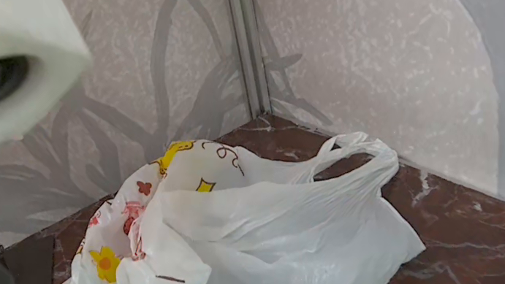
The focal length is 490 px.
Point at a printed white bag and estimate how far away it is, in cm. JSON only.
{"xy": [251, 251], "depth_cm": 45.4}
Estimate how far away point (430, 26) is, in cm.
52.4
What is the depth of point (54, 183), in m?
0.711
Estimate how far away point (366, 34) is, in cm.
60.3
